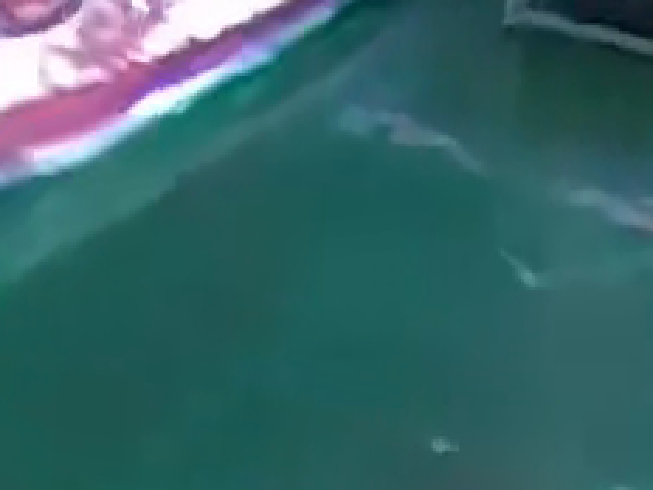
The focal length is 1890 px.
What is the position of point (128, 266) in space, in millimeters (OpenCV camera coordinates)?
(-78, 8, 744)

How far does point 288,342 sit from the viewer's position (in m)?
0.68

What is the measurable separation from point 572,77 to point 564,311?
0.566ft

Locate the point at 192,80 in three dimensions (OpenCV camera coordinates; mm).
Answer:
(-59, -73, 839)

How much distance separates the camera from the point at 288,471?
635 millimetres

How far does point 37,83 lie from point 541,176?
8.24 inches

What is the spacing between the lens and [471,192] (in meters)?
0.77

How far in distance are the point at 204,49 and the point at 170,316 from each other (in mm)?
193

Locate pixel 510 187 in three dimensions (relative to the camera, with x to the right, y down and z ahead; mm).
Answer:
(72, -23, 765)

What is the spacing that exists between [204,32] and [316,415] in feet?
0.86

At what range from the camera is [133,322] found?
0.70 m

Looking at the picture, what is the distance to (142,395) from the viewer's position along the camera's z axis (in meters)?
0.66

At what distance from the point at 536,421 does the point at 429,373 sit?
4.0 centimetres

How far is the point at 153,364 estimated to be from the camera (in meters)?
0.67

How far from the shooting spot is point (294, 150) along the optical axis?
79.5cm

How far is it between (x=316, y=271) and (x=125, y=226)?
94 millimetres

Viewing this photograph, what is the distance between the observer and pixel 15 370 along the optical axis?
675 mm

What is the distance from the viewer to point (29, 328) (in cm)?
70.4
